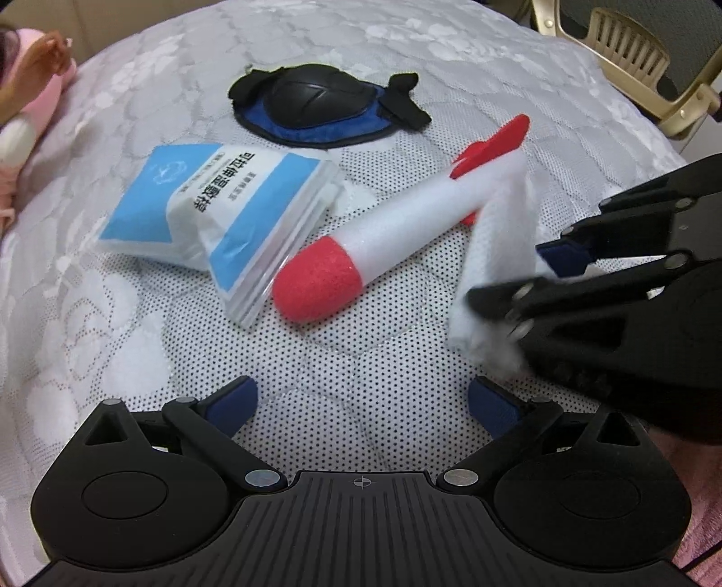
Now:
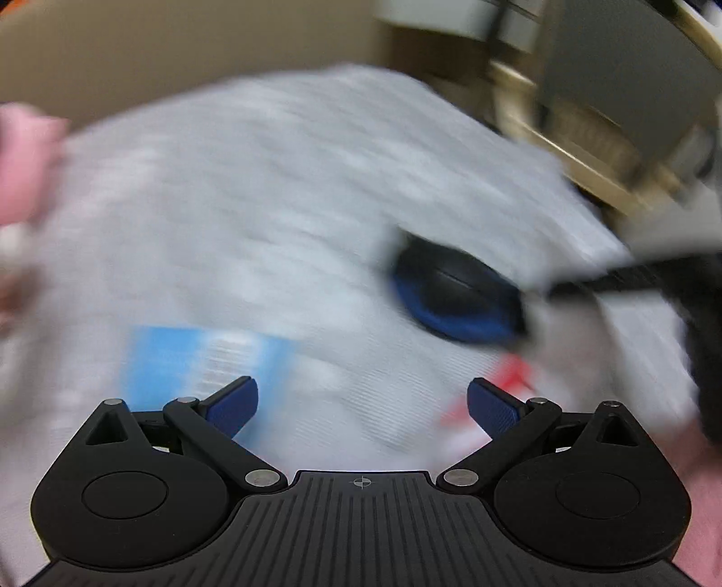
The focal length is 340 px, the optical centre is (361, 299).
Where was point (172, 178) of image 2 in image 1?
[190, 61]
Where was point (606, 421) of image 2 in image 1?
on the gripper
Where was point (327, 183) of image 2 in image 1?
[354, 47]
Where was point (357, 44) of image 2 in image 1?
out of view
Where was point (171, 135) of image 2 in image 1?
[188, 34]
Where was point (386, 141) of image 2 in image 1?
[414, 20]
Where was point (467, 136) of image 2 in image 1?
[498, 24]
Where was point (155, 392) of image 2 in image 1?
[146, 204]
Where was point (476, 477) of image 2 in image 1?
on the gripper
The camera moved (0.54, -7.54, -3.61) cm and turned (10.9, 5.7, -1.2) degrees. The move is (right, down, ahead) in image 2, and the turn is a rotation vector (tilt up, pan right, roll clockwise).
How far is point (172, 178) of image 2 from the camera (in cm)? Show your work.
In image 1: (190, 61)
Lens distortion: too large to triangulate
Depth by eye ≈ 33.9 cm
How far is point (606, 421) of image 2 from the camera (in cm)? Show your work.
In image 1: it moves with the camera, so can't triangulate
Depth by eye ≈ 7.3 cm
